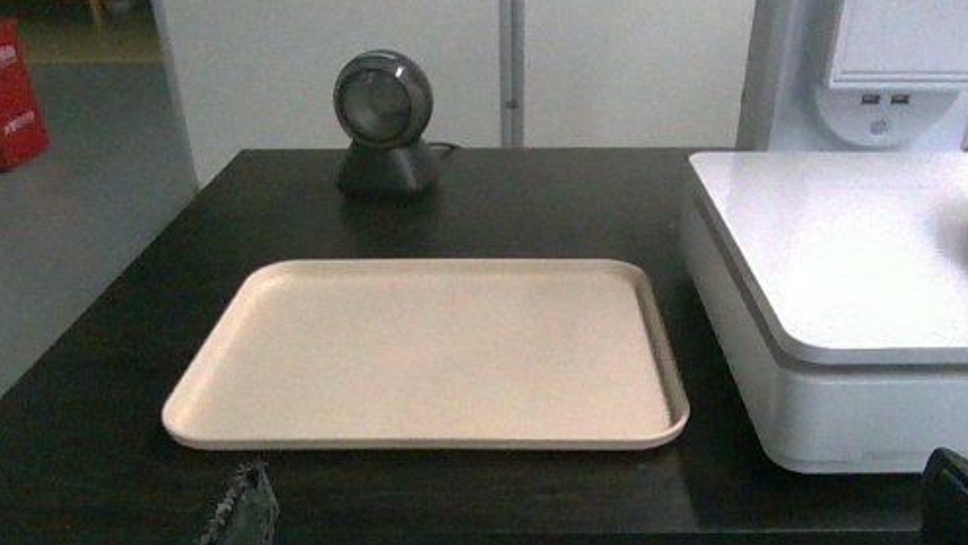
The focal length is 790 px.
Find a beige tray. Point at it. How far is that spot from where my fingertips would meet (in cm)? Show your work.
Where the fingertips would meet: at (591, 500), depth ≈ 10.0 cm
Beige tray: at (332, 353), depth ≈ 51.9 cm
Ahead = object depth - fingertip depth = 51.9 - 10.0 = 41.9 cm
Right of the fingertips ≈ -13.4 cm
Down from the fingertips ≈ -0.2 cm
Straight-line distance = sqrt(ahead^2 + right^2 + down^2) = sqrt(41.9^2 + (-13.4)^2 + (-0.2)^2) = 44.0 cm
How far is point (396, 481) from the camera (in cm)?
41.5
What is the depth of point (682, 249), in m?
0.608
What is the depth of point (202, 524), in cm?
8.5
